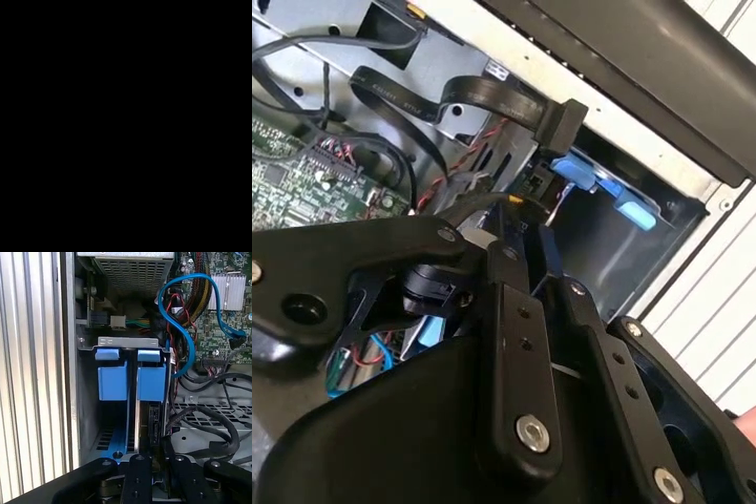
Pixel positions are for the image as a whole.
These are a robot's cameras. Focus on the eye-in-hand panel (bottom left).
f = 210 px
Comparing the disk at (151, 383) and pixel (193, 428), the smaller distance from the camera belongs to the disk at (151, 383).
The range from the camera to pixel (251, 407) is 28.8 centimetres.
Measured from the camera, the closer of pixel (239, 451) and pixel (245, 416) is pixel (239, 451).
The camera sees pixel (198, 380) at a depth of 28.6 centimetres.
Looking through the camera, pixel (245, 342) is about 27.5 centimetres away.
As the crow flies, pixel (245, 416) to the disk at (151, 383) is 17.2 centimetres.
The distance from pixel (251, 407) to pixel (245, 342) is 9.4 centimetres.
